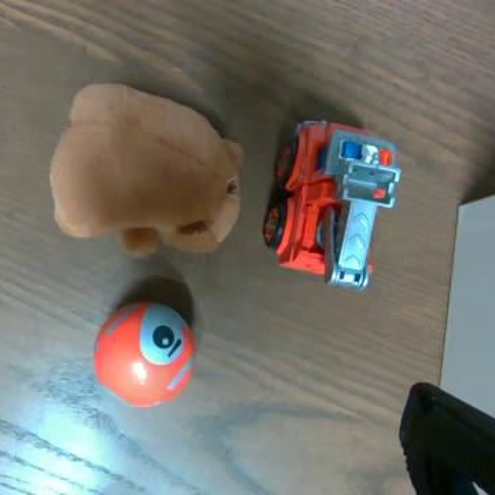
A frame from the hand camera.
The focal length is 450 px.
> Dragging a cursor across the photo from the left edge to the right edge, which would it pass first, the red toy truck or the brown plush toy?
The brown plush toy
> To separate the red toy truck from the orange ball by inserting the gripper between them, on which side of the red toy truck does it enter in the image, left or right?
Left
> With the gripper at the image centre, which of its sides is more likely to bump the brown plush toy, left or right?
Left
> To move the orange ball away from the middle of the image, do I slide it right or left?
Left
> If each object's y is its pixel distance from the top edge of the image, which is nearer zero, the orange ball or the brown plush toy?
The brown plush toy
